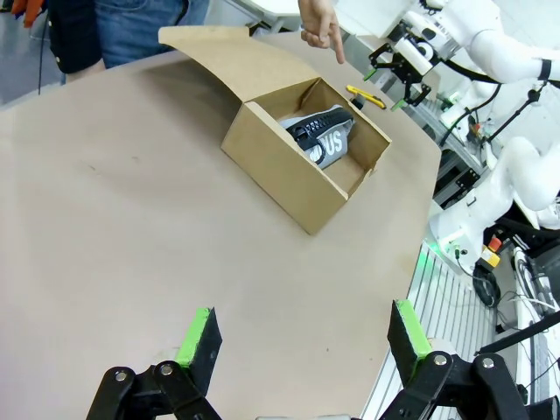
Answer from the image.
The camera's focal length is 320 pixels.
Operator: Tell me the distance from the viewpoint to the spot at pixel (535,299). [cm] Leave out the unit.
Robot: 80.3
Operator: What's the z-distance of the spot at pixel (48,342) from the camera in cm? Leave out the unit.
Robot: 21.3
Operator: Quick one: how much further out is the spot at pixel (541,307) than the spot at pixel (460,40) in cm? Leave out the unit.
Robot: 30.0
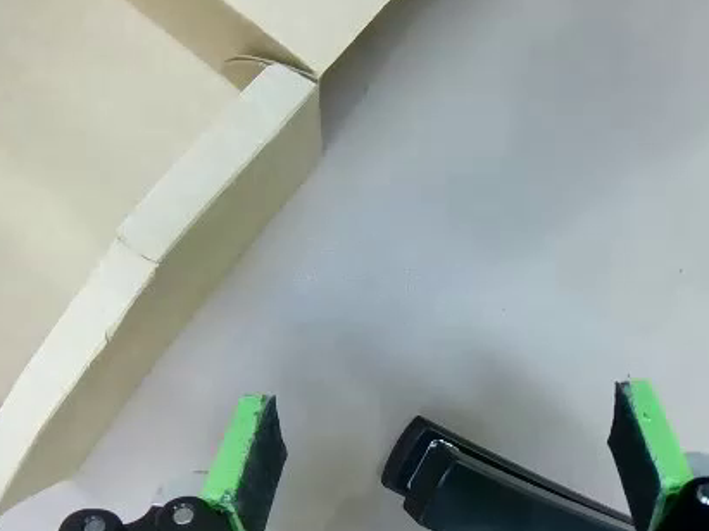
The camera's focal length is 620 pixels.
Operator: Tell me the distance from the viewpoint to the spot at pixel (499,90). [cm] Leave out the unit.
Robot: 27.0
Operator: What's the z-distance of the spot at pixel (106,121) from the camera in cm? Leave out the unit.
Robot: 26.6
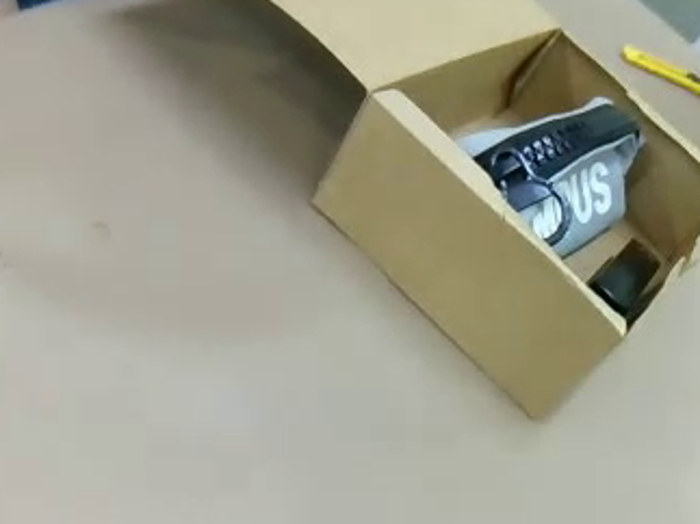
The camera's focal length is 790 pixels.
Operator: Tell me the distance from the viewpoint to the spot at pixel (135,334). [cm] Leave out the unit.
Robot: 36.3
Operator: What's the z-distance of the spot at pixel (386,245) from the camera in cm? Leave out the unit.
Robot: 43.9
